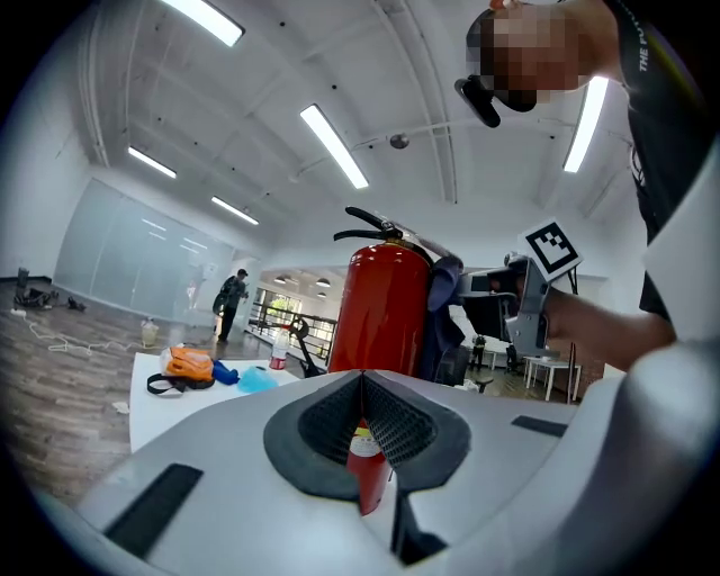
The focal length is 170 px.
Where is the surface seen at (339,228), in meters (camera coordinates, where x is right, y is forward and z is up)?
(-0.535, 3.965, 1.426)

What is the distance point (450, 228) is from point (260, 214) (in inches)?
201.76

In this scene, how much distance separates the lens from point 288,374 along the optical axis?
70.5 cm

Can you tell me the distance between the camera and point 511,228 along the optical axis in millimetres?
2322

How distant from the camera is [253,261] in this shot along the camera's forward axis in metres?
5.045

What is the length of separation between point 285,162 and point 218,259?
3.377 meters

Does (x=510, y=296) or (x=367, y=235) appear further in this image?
(x=367, y=235)

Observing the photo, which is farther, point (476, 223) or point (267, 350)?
point (267, 350)

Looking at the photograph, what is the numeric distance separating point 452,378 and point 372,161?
3.374 metres

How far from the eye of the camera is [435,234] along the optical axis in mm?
2949

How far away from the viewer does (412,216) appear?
3214 millimetres

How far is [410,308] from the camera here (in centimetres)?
21.4

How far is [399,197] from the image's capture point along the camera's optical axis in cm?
338.2

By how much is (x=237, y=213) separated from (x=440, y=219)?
4458 millimetres

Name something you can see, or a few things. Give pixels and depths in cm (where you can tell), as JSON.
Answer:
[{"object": "extinguisher", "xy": [383, 316], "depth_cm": 21.1}, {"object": "cloth", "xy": [442, 298], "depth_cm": 20.2}, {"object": "person", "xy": [232, 298]}]

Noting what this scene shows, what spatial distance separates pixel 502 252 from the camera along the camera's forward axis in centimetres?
238.2

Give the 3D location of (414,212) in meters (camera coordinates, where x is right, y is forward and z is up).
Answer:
(1.080, 3.208, 1.543)

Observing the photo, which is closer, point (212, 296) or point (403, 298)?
point (403, 298)
